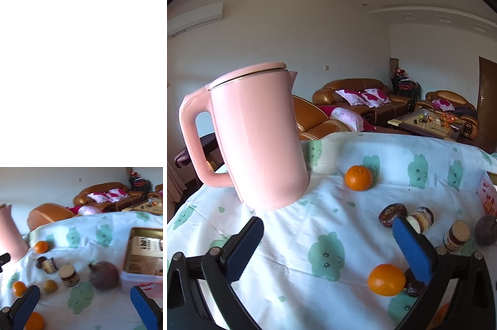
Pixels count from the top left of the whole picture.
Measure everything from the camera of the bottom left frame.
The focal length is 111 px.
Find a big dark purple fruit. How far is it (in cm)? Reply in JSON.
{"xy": [105, 278], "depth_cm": 16.0}
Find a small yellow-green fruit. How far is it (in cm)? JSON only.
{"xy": [50, 286], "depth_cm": 19.8}
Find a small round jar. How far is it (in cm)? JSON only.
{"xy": [69, 276], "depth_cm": 19.3}
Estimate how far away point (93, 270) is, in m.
0.169
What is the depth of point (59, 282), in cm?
22.3
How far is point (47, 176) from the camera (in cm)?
190.8
